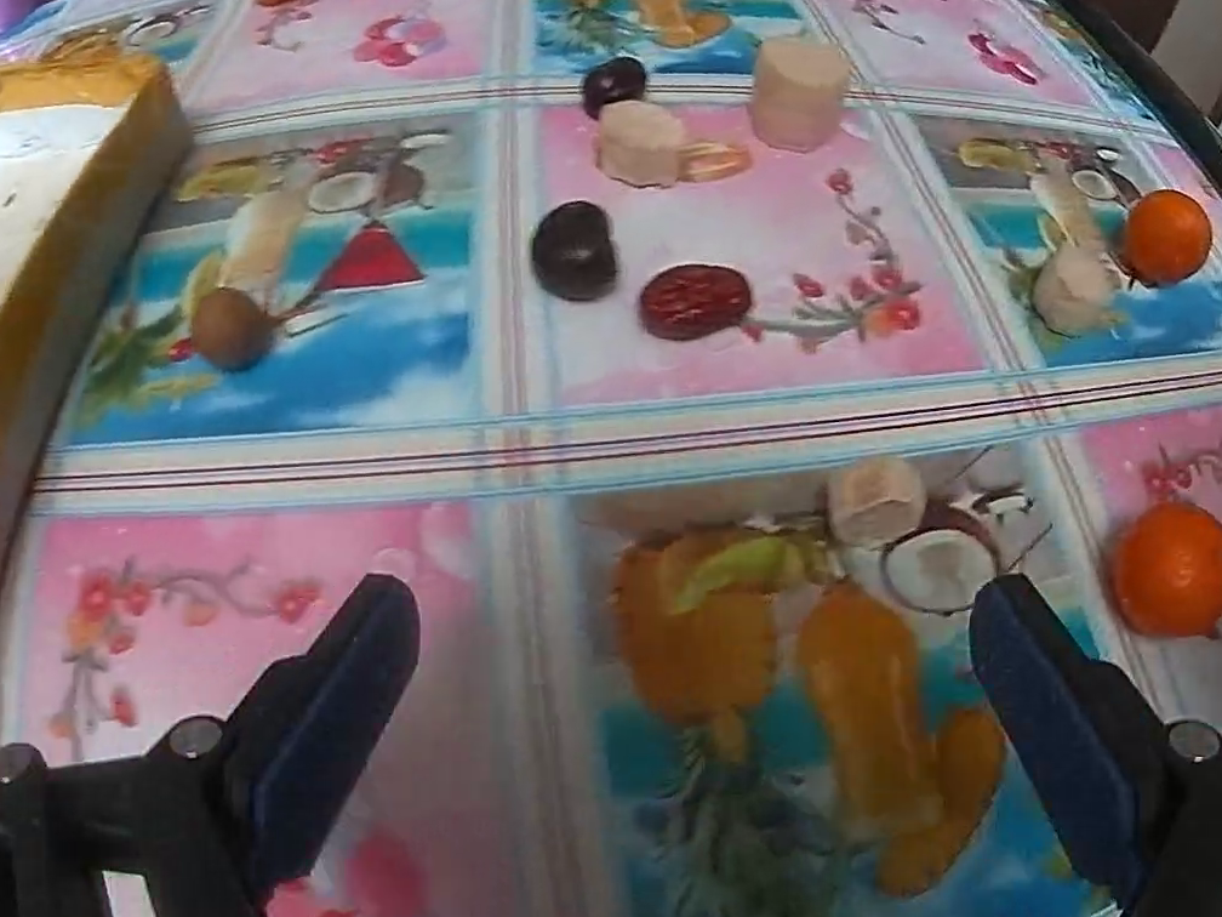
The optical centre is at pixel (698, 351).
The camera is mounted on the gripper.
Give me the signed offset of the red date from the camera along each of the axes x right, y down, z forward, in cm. (-0.1, -1.8, 19.0)
